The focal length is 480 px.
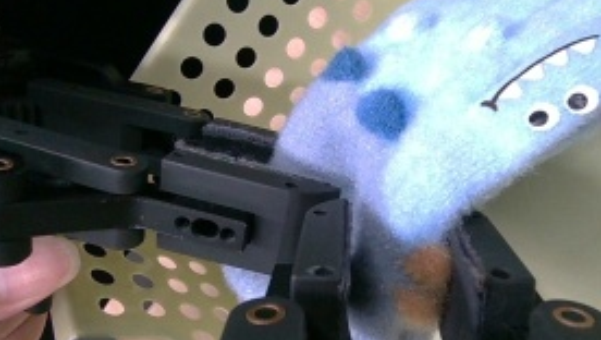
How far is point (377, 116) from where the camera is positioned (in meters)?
0.116

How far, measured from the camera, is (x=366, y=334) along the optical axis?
9.1 cm

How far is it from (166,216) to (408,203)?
0.174 feet

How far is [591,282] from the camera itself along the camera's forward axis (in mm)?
132

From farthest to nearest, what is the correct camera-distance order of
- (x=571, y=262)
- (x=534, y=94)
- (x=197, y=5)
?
(x=197, y=5), (x=571, y=262), (x=534, y=94)

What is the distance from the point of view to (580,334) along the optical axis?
0.056 meters

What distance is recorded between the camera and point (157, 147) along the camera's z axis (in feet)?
0.493

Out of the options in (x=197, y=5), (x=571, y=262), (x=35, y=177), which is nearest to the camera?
(x=35, y=177)

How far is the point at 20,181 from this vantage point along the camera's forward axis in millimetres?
94

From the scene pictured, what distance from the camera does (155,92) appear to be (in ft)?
0.515

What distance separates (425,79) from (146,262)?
14.3cm

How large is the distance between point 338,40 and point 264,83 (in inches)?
1.49

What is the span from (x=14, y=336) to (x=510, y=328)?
0.155 meters

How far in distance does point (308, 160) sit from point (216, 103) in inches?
3.45

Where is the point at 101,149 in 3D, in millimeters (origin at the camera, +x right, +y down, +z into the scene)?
(-43, -4, 107)

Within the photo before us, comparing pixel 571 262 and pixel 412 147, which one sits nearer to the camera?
pixel 412 147

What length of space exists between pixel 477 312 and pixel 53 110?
12.7 centimetres

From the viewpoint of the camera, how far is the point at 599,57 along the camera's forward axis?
0.073 m

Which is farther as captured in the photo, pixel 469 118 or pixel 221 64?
pixel 221 64

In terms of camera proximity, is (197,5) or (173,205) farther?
(197,5)

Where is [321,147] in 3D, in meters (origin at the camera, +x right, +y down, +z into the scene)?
(0.006, -0.006, 0.121)

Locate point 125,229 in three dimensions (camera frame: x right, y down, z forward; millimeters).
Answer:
(-39, 14, 109)

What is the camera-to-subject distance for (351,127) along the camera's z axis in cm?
11.9
